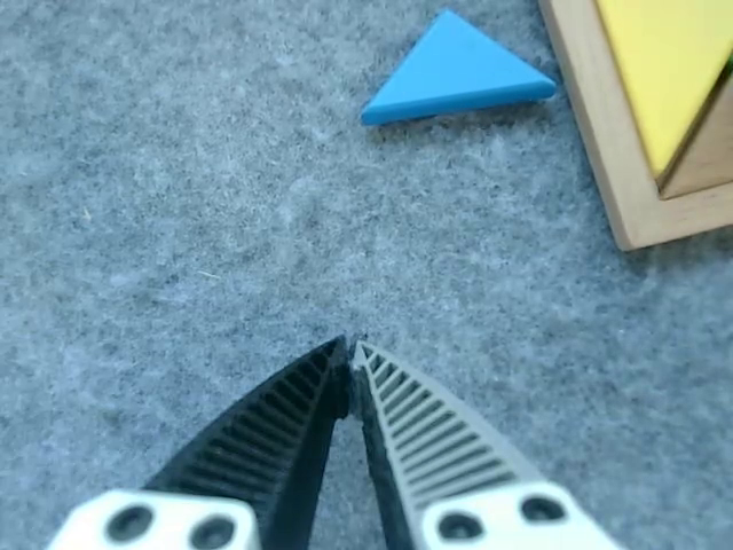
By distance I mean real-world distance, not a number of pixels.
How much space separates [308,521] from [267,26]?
0.404ft

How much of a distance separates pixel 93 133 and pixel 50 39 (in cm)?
3.2

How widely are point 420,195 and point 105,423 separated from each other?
0.10m

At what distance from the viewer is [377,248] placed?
133 mm

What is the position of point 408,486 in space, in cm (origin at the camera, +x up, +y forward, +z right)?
(-3.3, 8.1, 0.7)

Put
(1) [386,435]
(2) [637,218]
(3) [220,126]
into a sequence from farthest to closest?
(3) [220,126], (2) [637,218], (1) [386,435]

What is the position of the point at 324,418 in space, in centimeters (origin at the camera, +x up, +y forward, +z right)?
(-3.1, 11.0, -0.9)

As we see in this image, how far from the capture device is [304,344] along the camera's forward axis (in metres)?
0.13

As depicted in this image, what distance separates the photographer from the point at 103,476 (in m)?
0.14

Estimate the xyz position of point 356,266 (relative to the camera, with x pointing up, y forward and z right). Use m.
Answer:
(0.002, 0.134, -0.002)

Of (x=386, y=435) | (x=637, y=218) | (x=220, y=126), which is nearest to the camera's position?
(x=386, y=435)

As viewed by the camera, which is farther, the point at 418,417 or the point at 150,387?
the point at 150,387

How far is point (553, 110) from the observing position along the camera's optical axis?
5.16 inches

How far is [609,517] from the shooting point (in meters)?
0.12

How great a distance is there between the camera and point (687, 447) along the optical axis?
0.400 feet

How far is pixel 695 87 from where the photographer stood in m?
0.12

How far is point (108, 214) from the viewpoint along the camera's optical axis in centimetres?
14.2

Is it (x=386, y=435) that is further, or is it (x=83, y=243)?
(x=83, y=243)

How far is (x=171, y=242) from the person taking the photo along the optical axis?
14.0cm

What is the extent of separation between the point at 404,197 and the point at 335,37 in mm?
48

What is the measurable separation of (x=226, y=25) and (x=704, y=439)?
16.1 centimetres

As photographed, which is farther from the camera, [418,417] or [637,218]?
[637,218]

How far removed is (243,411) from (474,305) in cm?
6.2
